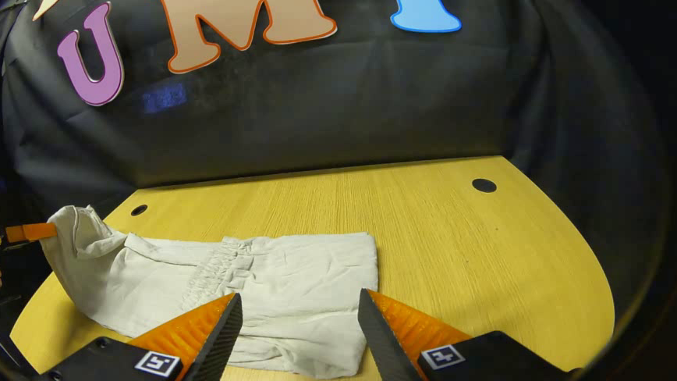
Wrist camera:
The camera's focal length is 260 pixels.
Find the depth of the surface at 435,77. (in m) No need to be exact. approximately 0.47 m
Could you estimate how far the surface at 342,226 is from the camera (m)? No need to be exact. approximately 0.43 m
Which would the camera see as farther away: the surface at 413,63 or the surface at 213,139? the surface at 213,139
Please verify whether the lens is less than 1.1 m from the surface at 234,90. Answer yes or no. yes
